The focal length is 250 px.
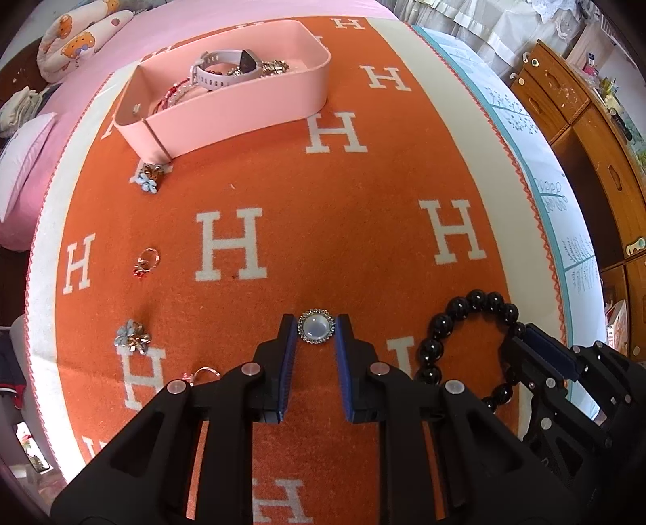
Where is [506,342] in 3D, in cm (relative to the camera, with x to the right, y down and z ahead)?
(12.5, 5.8, 12.1)

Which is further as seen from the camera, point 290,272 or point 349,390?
point 290,272

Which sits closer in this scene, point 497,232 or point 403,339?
point 403,339

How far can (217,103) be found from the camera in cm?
13.6

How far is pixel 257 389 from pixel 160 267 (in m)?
0.114

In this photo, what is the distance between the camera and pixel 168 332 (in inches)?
5.02

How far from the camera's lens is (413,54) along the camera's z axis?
229 mm

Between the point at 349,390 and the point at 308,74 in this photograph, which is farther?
the point at 308,74

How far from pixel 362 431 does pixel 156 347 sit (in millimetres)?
133

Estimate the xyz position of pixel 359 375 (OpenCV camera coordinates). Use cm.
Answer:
(1.4, 4.0, 7.5)

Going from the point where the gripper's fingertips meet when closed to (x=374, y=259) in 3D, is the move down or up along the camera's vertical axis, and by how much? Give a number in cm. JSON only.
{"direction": "up", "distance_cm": 3.2}

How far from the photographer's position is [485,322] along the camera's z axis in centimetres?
13.4

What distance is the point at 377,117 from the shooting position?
18.2cm

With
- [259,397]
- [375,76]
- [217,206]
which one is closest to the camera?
[259,397]

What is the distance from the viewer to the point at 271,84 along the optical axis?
137 mm

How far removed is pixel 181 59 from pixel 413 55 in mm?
277

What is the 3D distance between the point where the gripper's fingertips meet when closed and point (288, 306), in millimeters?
17

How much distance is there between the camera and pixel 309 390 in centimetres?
12.2

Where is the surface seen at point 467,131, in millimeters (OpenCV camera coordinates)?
(145, -118, 187)

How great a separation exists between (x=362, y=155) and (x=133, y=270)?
180mm

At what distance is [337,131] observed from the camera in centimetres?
17.5

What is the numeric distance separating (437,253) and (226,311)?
0.441 ft

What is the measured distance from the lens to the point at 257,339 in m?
0.129

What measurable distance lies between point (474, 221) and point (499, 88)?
28.8cm

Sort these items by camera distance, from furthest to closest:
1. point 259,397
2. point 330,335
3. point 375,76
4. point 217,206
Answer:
point 375,76, point 217,206, point 330,335, point 259,397

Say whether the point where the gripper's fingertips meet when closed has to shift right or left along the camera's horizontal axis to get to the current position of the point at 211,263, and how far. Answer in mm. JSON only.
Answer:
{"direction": "left", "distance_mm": 63}

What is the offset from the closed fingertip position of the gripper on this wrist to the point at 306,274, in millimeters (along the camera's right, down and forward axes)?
(-6, -23, 11)
